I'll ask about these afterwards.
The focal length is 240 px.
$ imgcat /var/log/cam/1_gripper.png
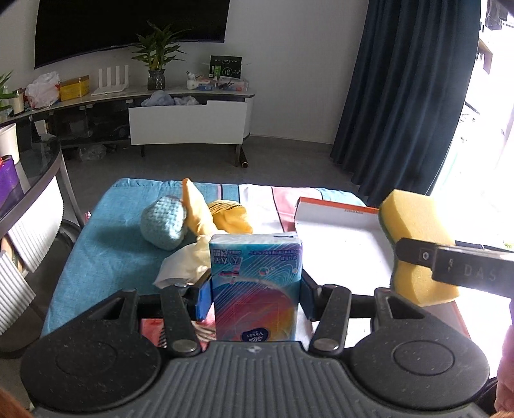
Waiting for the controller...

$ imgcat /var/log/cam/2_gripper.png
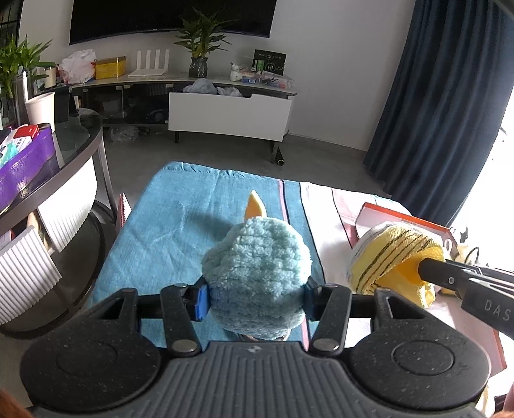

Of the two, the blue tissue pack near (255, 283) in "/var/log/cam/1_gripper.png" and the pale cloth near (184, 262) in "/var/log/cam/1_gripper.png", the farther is the pale cloth.
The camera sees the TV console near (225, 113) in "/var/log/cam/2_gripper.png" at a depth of 106.9 centimetres.
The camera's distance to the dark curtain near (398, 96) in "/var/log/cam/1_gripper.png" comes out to 93.2 centimetres.
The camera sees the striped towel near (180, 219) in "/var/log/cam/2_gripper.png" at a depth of 35.0 centimetres.
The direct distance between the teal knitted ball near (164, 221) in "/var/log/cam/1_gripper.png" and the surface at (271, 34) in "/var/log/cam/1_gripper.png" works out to 145.2 centimetres.
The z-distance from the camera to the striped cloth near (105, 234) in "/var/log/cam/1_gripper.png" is 33.7 centimetres.
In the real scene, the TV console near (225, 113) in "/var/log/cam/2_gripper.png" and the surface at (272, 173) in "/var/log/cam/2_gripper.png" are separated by 41.6 centimetres, point to point.
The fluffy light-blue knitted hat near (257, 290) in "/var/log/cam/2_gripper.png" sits 10.9 centimetres from the camera.
